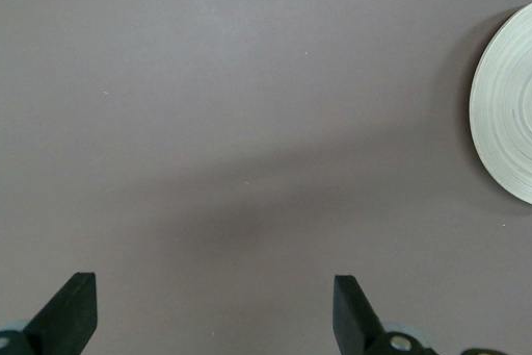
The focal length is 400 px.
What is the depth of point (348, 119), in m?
0.560
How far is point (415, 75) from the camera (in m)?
0.554
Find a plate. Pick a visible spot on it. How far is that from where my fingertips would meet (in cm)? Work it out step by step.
Where the fingertips would meet: pixel (216, 283), depth ≈ 16.4 cm
Plate: pixel (522, 83), depth ≈ 54.3 cm
Forward = object depth − fingertip depth = 54.3 − 16.4 = 37.9 cm
Right of the fingertips ≈ 39.1 cm
Down from the fingertips ≈ -12.6 cm
Total distance = √(forward² + right² + down²) = √(37.9² + 39.1² + (-12.6)²) = 55.9 cm
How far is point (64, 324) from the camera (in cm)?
12.4
